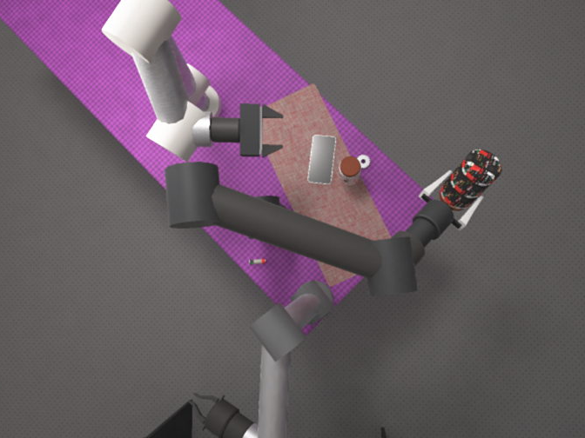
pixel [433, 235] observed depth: 0.9 meters
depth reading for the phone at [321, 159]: 1.4 meters
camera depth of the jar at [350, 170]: 1.2 meters
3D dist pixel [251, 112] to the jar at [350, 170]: 0.4 meters
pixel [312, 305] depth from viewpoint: 1.1 meters
